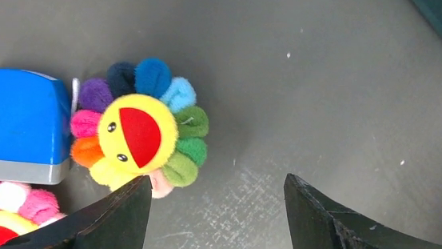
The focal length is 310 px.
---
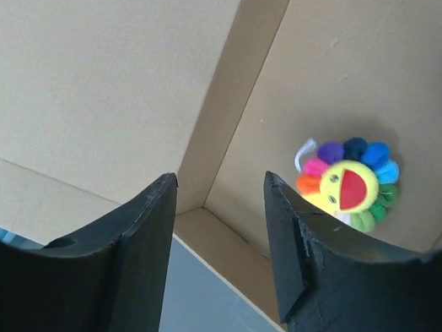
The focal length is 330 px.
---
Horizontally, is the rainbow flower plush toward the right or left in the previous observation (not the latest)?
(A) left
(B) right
(A)
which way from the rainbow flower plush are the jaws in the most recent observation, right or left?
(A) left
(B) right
(A)
